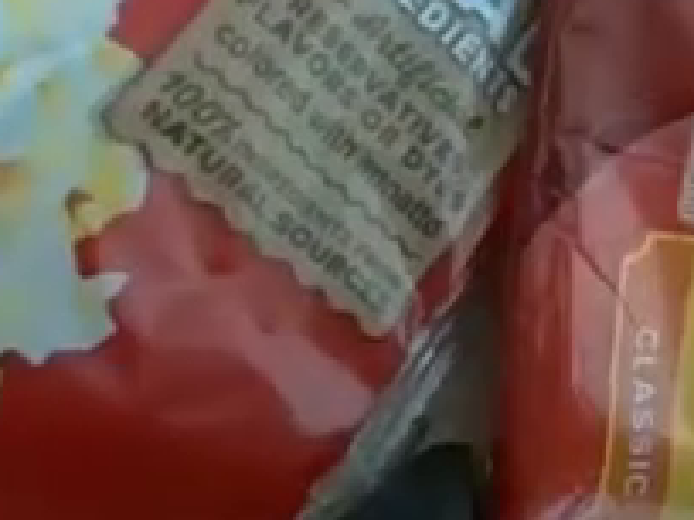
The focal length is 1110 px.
What distance is the point at (481, 368) from the camera at? I need it in inches. Number only.

3.9

Is the point at (100, 392) out past 7 inches from the camera?

no

So how far away from us is the point at (634, 385) in this picture? I need it in inches. Number only.

3.6

Quick one: depth of the point at (331, 222)? I need it in inches. Number only.

3.4

